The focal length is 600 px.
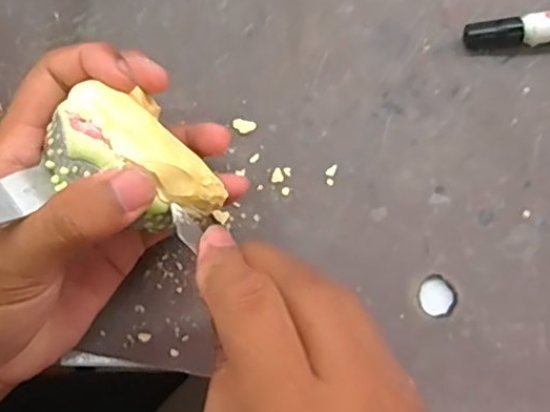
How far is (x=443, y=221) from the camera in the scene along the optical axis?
0.295m

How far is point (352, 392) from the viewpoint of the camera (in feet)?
0.620

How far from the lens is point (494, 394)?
0.286 m

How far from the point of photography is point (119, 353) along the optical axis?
28.4 centimetres

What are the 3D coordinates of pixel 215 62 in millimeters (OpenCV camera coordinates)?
(-31, -75, 304)

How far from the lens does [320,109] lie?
30.2 centimetres

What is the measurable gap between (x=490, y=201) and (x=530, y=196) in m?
0.020

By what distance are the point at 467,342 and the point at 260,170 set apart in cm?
12.3

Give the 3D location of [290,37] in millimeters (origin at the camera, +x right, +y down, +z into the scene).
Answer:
(8, -89, 307)

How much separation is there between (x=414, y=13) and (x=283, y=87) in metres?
0.080

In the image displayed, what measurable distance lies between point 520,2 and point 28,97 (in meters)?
0.247

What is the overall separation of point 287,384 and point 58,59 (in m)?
0.148

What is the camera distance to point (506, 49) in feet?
0.998

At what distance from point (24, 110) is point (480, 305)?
0.217m

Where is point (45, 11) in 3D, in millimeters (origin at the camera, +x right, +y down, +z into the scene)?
(-123, -105, 306)

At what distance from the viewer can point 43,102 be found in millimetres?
226

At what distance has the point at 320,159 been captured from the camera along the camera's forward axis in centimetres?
29.8

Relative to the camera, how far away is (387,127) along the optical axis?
0.985ft
